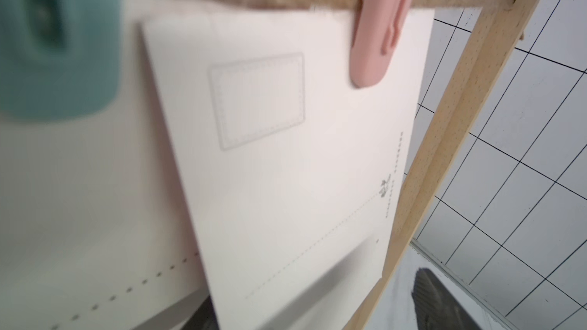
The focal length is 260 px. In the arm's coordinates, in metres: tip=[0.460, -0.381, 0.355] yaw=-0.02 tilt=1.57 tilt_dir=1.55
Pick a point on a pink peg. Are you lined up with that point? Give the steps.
Pink peg: pixel (378, 20)
Where the gripper would land, going straight down: (322, 278)
Error right in the image ≈ -0.009 m (measured in the arm's xy plane; from this camera angle, the point appears right of the landing spot)
Error up in the image ≈ 0.005 m
Image right, in the arm's axes = (cos(yaw), sin(yaw)) = (cos(-0.02), sin(-0.02)) = (1.000, -0.020)
Image up, in the arm's axes = (-sin(yaw), cos(yaw)) = (0.020, 1.000)
Move = error right × image right + error up × image up = -0.009 × (1.000, -0.020) + 0.005 × (0.020, 1.000) = (-0.009, 0.005) m
Target = tip + move = (0.460, -0.381) + (-0.009, 0.005) = (0.451, -0.376) m
Distance to move = √((-0.009)² + 0.005²) = 0.010 m
Lined up (within 0.02 m)? 0.010 < 0.02, so yes
